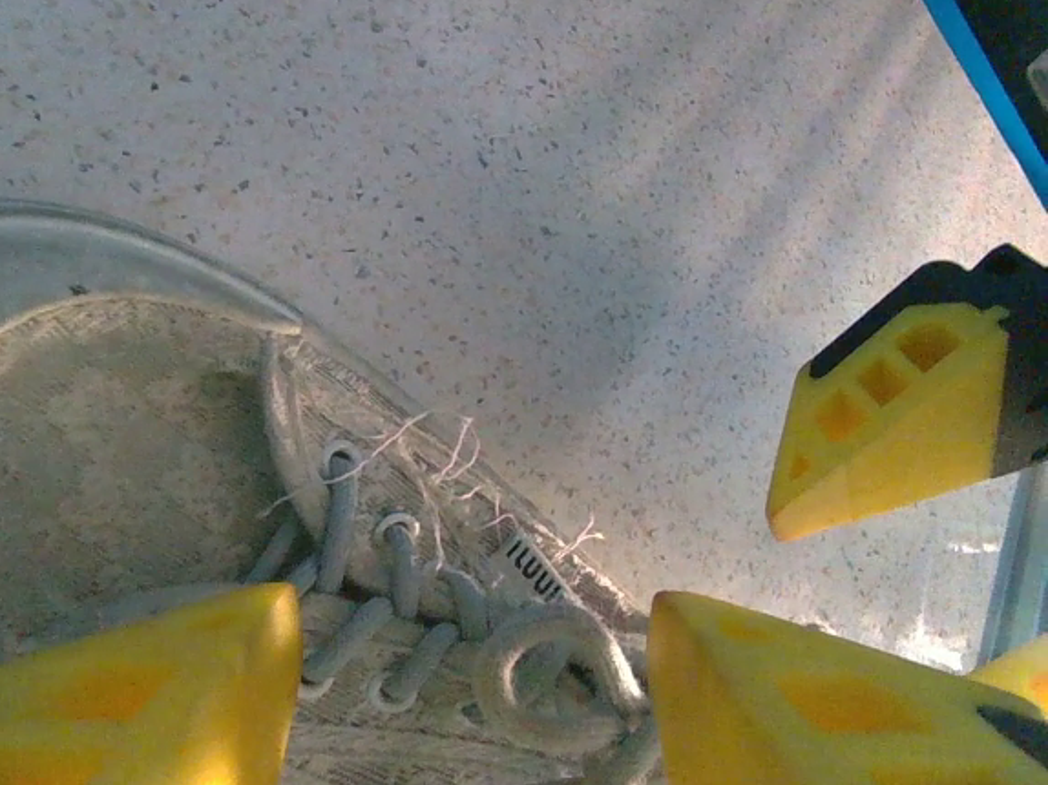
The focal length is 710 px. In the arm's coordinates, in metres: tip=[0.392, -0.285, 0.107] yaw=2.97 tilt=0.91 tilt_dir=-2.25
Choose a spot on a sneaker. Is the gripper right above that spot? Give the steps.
Sneaker: pixel (137, 455)
Going straight down, the gripper lands at: (361, 616)
Offset right in the image ≈ -0.036 m
Offset up in the image ≈ 0.028 m
Image right, in the arm's axes = (cos(yaw), sin(yaw)) = (cos(2.97), sin(2.97)) = (-0.985, 0.171)
Image up, in the arm's axes = (-sin(yaw), cos(yaw)) = (-0.171, -0.985)
Move = offset right · image right + offset up · image up = -0.036 · (-0.985, 0.171) + 0.028 · (-0.171, -0.985) = (0.031, -0.034) m
New position = tip + move = (0.392, -0.285) + (0.031, -0.034) = (0.423, -0.319) m
Distance to move = √(0.031² + (-0.034)²) = 0.046 m
Lined up (within 0.02 m)? 0.046 ≥ 0.02, so no
